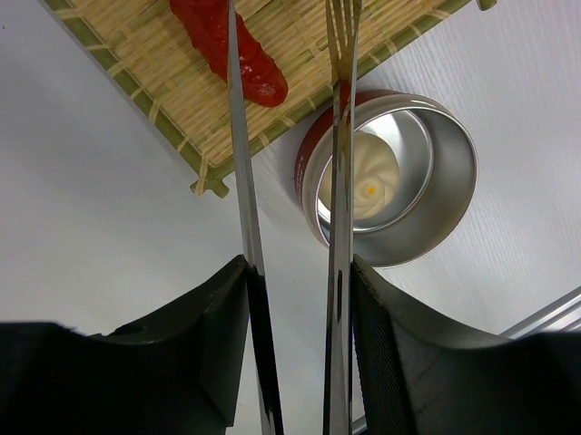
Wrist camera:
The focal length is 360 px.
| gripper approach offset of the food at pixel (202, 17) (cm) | 10.9 |
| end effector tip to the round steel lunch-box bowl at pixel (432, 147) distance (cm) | 16.3 |
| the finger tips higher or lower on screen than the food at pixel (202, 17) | lower |
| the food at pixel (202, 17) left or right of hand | left |
